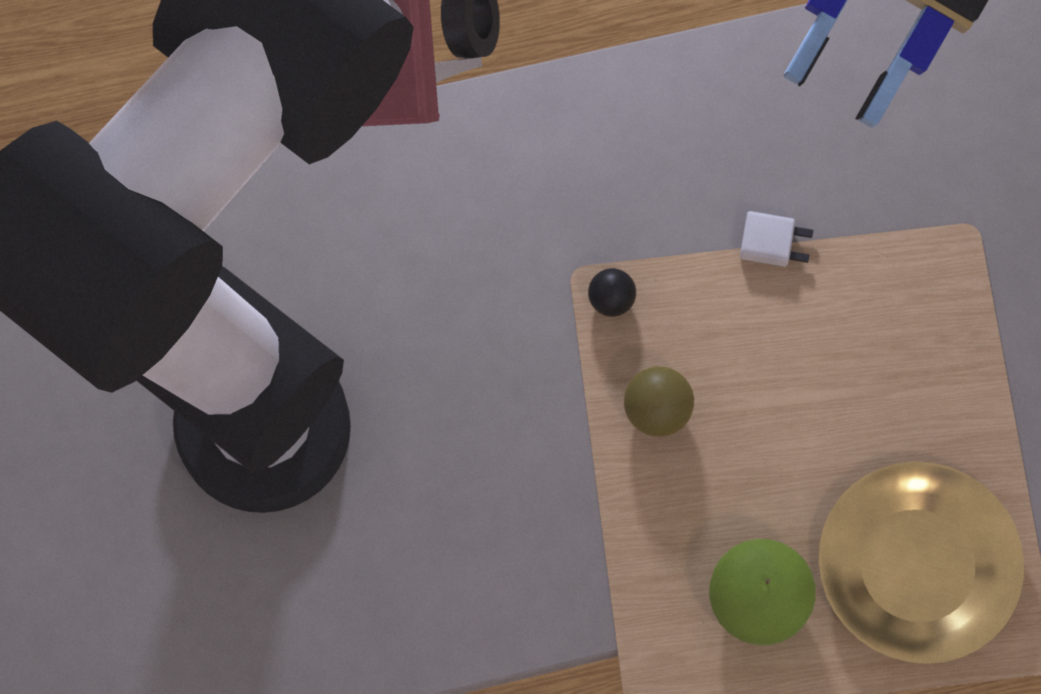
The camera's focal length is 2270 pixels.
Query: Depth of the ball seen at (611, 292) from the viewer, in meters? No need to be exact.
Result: The camera is separated from the ball seen at (611, 292) by 1.8 m.
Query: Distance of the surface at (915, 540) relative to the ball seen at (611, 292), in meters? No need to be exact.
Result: The real-world distance between the ball seen at (611, 292) and the surface at (915, 540) is approximately 0.3 m.
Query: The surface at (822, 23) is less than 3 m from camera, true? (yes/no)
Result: yes
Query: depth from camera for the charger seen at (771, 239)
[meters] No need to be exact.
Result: The charger seen at (771, 239) is at a depth of 1.9 m.
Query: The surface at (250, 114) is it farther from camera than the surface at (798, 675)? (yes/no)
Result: no
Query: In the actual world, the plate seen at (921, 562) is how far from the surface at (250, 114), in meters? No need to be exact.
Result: The 3D distance between the plate seen at (921, 562) and the surface at (250, 114) comes to 0.8 m.
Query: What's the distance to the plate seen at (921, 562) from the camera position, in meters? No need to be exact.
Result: The camera is separated from the plate seen at (921, 562) by 1.8 m.
